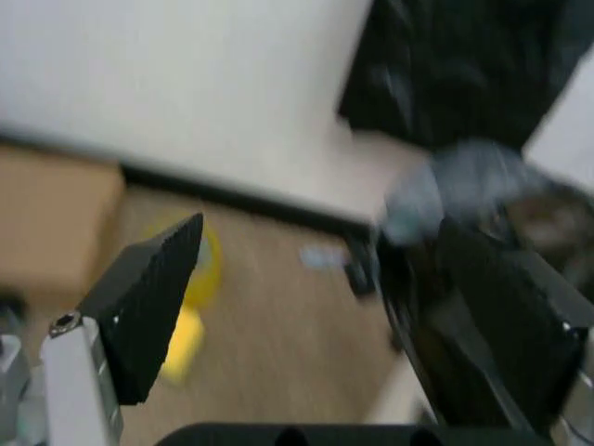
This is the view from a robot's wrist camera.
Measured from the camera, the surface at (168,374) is 40 cm away.
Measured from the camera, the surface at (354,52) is 42 cm away.
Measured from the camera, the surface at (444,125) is 46 cm away.
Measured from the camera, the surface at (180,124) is 51 cm away.
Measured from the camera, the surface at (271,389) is 43 cm away.
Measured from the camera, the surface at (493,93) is 43 cm away.
